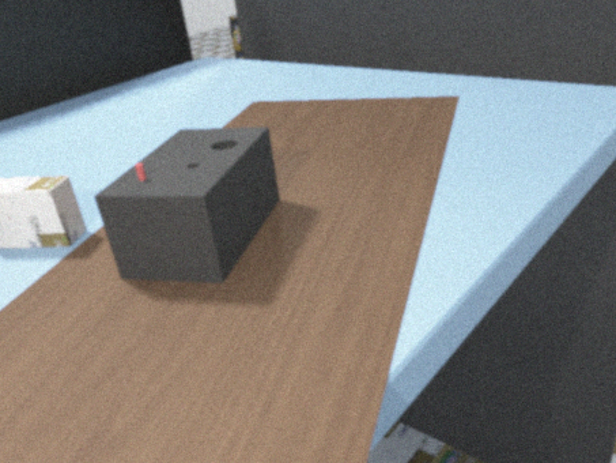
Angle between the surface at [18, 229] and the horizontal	90 degrees
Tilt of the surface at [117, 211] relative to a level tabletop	90 degrees
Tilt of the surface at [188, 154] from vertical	90 degrees
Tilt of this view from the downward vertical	62 degrees
